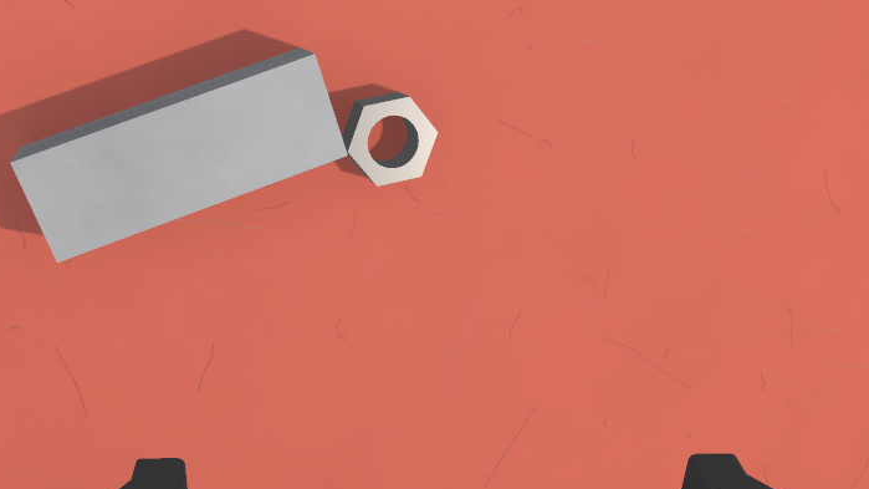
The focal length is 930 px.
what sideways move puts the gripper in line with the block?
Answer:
left by 6.9 cm
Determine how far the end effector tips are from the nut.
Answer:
25.3 cm
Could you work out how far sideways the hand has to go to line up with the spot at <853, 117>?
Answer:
right by 22.4 cm
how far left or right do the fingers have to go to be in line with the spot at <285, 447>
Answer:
left by 3.7 cm
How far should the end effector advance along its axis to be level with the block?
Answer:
21.2 cm
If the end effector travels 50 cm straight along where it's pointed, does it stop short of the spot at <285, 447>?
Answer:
nope
